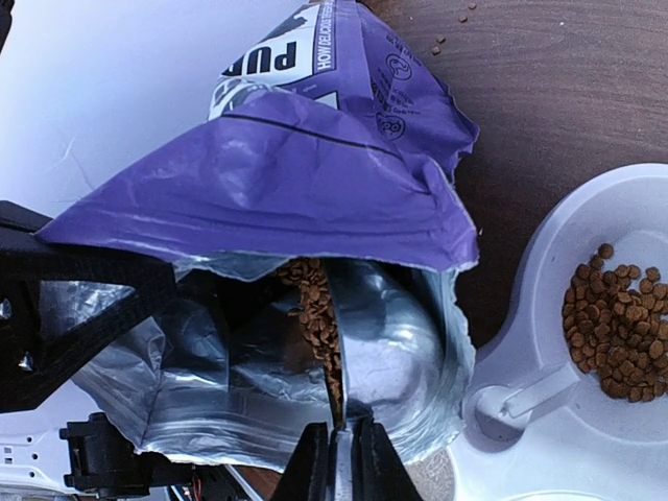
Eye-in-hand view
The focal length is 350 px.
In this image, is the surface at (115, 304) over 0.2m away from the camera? No.
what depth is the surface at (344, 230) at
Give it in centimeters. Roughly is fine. ~9cm.
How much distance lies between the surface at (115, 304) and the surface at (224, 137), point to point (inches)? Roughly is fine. ~3in.
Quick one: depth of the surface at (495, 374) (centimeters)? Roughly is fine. ~15cm.
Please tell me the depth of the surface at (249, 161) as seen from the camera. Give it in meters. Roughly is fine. ~0.09m.
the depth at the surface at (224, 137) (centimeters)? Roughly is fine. ~9cm.
